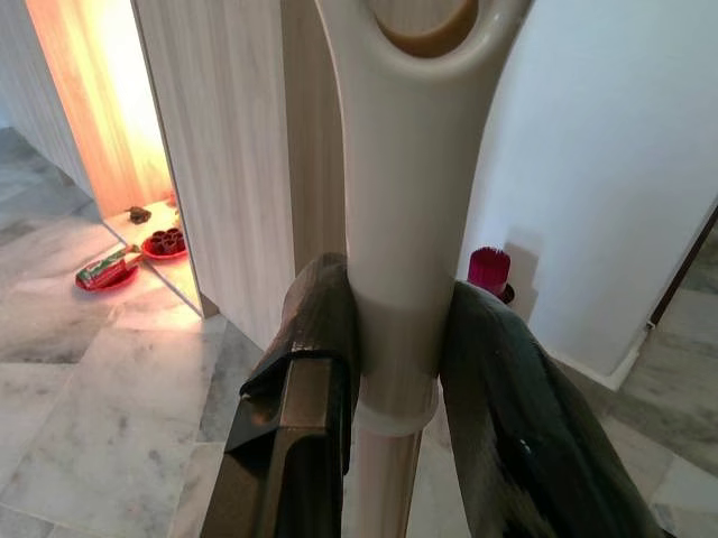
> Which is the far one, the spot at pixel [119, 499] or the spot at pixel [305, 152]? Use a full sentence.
Between the spot at pixel [119, 499] and the spot at pixel [305, 152], the more distant from the lens is the spot at pixel [119, 499].
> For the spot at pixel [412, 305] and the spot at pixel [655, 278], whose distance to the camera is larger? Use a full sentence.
Given the spot at pixel [412, 305] and the spot at pixel [655, 278], the farther one from the lens is the spot at pixel [655, 278].
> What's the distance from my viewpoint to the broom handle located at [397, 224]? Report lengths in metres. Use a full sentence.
Looking through the camera, the broom handle located at [397, 224] is about 0.072 m away.
